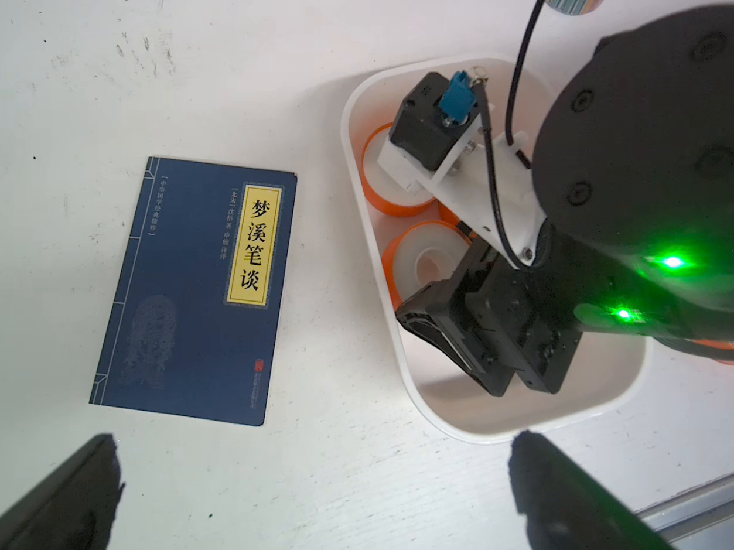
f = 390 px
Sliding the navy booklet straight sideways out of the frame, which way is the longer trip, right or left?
right
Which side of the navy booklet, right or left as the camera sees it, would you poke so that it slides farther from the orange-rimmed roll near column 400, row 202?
right
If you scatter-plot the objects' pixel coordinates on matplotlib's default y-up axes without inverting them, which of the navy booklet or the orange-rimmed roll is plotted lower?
the orange-rimmed roll
